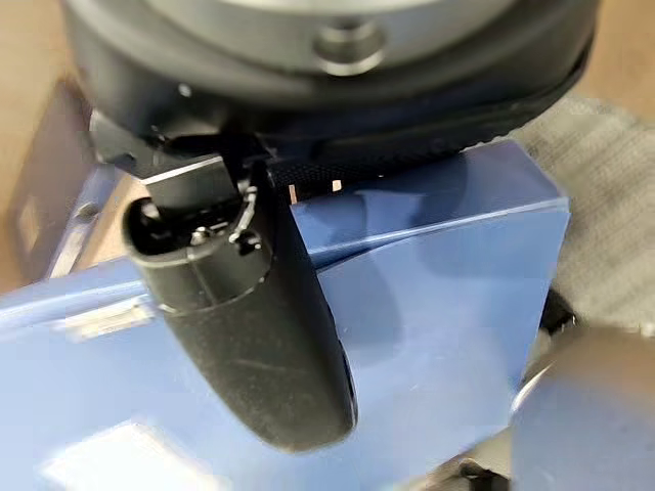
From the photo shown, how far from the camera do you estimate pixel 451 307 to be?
0.413 feet

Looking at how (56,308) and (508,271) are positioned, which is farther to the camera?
(508,271)

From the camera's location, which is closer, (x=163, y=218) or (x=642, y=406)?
(x=163, y=218)

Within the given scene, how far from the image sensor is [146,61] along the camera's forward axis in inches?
1.71

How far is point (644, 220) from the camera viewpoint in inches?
18.83

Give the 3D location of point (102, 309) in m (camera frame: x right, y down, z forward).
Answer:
(-0.064, 0.016, 0.091)

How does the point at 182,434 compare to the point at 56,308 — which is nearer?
the point at 56,308

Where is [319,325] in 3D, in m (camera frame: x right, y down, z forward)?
(-0.001, 0.016, 0.073)

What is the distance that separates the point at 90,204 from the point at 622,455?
58.7 cm

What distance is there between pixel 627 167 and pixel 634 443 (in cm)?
49.2

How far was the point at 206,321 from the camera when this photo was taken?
2.36 inches

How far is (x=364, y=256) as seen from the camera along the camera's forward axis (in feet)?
0.322

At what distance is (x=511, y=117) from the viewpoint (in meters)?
0.063

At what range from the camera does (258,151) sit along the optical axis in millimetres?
61

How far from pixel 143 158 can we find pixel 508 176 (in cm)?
10.9

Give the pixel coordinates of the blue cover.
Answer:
(441,297)

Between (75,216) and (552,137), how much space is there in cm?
76.0

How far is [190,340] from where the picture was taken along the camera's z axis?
62 millimetres
